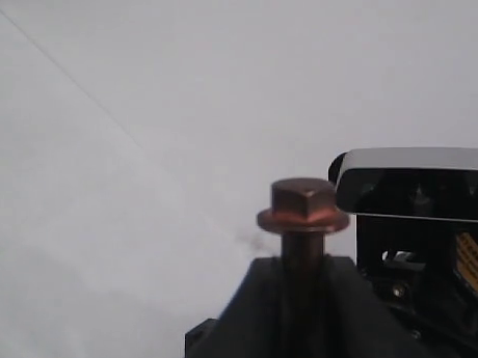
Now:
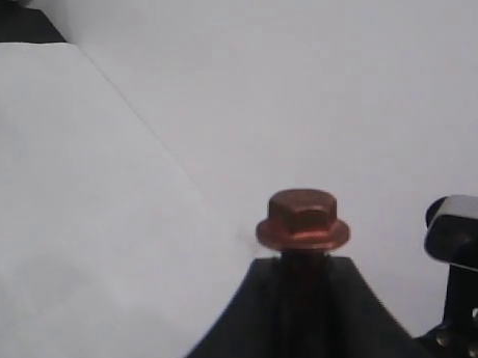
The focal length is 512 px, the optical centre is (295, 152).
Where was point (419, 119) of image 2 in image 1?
[342, 48]
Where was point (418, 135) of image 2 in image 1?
[342, 64]
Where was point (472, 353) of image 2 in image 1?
moved
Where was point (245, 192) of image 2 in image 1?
[177, 140]
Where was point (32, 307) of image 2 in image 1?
out of view
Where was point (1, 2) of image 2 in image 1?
out of view
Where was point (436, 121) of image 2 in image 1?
[359, 49]
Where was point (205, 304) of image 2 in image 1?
[142, 252]
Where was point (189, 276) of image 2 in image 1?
[123, 226]
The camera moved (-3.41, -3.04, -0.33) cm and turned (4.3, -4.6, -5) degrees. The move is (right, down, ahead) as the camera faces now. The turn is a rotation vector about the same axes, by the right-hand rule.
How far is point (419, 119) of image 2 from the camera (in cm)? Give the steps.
Same point in image 1: (342, 48)
Lens distortion: small
With the camera's turn undone = (342, 48) rotated by (-4.3, 4.6, 5) degrees = (390, 93)
Disparity in x = 390 - 419 = -29 px
Pixels from centre = 390 - 295 = 95 px
Depth = (focal length * move right - pixels from centre * move ahead) / disparity = (512 * (-3.41) - 95 * (-0.33)) / (-29) = (-1745.92 - (-31.35)) / (-29) = -1714.57 / (-29) = 59.1 cm
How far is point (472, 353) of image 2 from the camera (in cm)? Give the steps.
Same point in image 1: it moved, so can't triangulate
Depth by eye: about 18.8 cm
